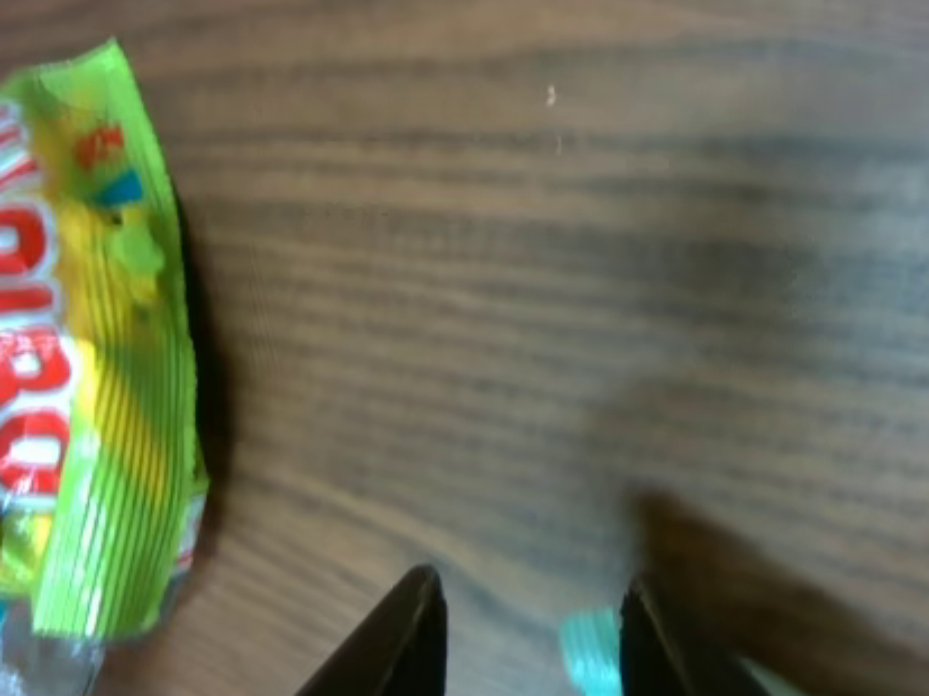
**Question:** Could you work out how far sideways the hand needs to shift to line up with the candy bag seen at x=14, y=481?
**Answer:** 10.3 cm to the left

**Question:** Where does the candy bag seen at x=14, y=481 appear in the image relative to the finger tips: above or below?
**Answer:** above

